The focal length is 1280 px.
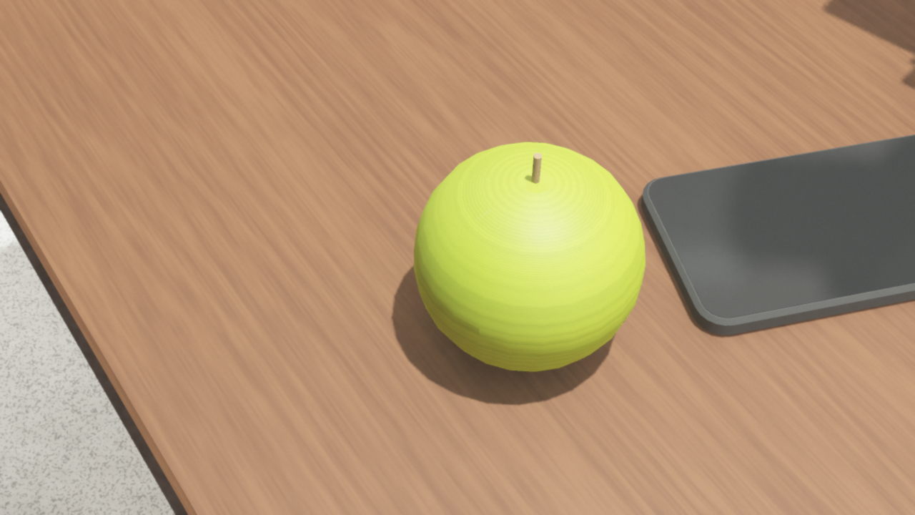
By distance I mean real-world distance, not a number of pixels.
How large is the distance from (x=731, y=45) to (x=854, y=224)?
0.112m

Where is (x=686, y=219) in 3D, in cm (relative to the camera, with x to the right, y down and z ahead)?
(8.1, -1.3, 45.1)

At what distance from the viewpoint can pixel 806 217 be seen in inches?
17.84

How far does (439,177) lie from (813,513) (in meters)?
0.180

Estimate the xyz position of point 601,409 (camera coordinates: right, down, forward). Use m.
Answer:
(0.046, 0.048, 0.406)

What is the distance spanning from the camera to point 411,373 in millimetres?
415

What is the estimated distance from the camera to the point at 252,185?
1.543 ft

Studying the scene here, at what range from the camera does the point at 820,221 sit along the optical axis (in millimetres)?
452

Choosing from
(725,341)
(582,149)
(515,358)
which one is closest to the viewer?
(515,358)

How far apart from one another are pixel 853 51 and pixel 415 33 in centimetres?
18.1

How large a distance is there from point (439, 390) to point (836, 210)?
0.159 m

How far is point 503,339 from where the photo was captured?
14.93 inches

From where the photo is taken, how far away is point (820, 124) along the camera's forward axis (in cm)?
49.8

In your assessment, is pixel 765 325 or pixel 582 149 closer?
pixel 765 325

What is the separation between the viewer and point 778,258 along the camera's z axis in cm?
44.0

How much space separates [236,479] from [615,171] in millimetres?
185

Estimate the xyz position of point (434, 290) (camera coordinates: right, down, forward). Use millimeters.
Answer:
(-7, 10, 385)

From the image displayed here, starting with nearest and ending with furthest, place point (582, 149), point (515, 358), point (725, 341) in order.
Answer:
point (515, 358)
point (725, 341)
point (582, 149)

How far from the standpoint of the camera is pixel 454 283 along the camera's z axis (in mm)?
378

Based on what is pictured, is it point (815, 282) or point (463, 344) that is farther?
point (815, 282)

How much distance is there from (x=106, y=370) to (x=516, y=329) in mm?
138

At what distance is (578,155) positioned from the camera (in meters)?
0.395

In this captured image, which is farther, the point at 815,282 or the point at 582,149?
the point at 582,149
